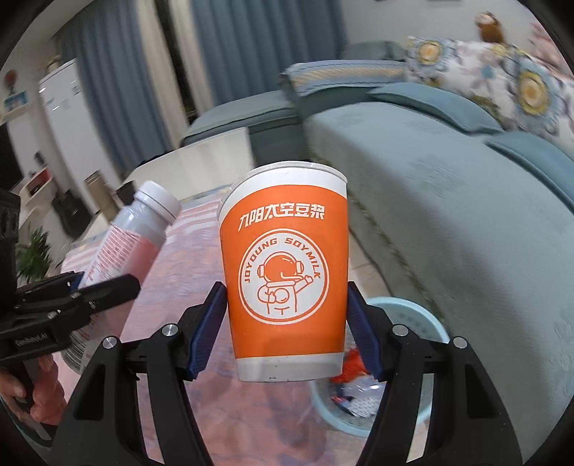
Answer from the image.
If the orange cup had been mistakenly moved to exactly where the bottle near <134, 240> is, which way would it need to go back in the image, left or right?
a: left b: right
b
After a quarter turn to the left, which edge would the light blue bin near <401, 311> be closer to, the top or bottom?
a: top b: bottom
a
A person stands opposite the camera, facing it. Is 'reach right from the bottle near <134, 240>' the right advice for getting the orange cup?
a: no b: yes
a
